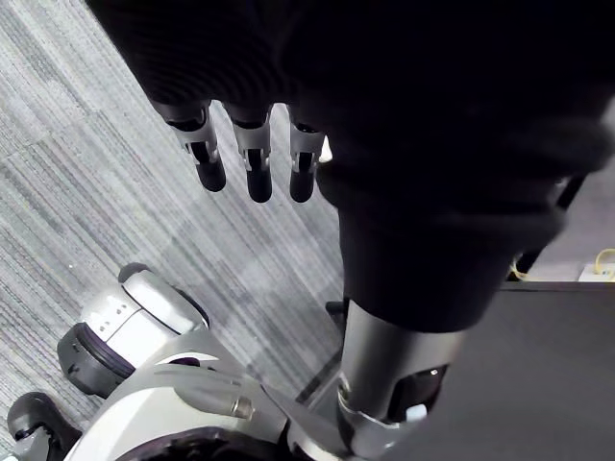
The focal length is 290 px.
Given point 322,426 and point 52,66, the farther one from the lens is point 52,66.
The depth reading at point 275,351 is 25.9 in.
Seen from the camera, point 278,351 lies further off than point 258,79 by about 23.4 in.
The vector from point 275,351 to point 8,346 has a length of 18.2 in.
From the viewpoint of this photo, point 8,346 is 18.5 in away.
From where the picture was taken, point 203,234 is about 23.4 in away.
